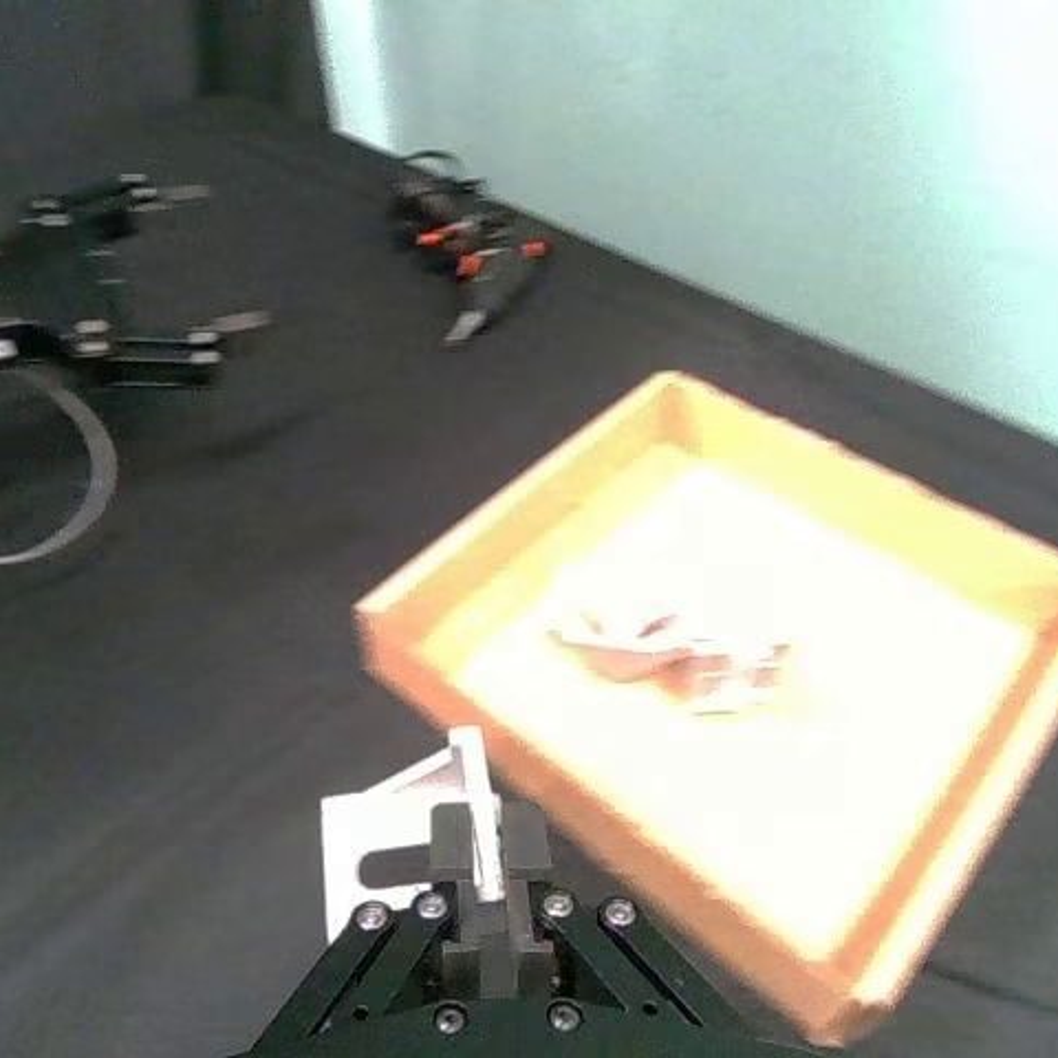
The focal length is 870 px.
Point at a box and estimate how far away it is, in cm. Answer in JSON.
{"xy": [810, 827], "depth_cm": 29.7}
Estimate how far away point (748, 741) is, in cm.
32.1
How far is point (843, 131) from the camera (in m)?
0.695
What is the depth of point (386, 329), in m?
0.519
